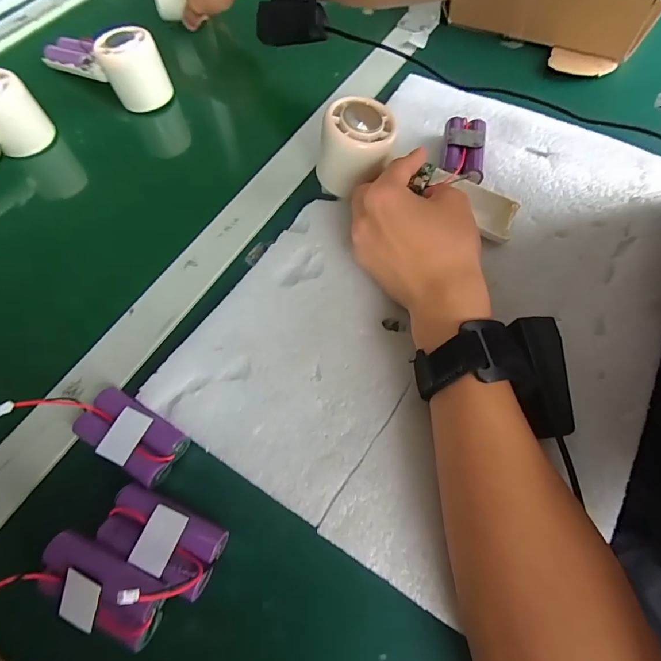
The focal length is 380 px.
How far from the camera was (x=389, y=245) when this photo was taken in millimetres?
240

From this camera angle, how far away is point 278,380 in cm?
25.5

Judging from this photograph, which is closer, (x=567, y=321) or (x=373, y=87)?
(x=567, y=321)

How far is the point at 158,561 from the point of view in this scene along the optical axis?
20.4cm

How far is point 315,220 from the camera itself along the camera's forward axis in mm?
319

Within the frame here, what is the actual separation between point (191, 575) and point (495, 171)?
0.37 meters

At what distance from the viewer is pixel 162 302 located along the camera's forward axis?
11.80 inches

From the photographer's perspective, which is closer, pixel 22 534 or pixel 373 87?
pixel 22 534

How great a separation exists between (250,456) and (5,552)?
0.555 ft

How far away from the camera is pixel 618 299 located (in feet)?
0.89

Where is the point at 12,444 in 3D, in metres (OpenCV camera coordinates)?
(-0.208, 0.075, 0.251)

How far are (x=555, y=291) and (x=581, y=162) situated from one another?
138mm

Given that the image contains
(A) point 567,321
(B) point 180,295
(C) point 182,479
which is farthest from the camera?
(B) point 180,295

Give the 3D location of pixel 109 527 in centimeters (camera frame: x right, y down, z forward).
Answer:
(-12.3, 11.0, 21.4)

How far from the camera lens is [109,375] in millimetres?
270

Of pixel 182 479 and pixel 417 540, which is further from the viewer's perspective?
pixel 182 479

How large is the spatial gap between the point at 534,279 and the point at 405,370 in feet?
0.41

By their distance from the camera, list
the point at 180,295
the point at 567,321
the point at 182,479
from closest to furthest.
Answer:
the point at 182,479, the point at 567,321, the point at 180,295

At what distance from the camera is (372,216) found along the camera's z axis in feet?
0.81

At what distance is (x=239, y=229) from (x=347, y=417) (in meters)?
0.19

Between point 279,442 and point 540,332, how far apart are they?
171 mm

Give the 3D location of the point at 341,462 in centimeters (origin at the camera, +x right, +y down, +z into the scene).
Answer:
(0.6, 8.0, 23.1)

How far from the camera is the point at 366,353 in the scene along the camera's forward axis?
10.45 inches
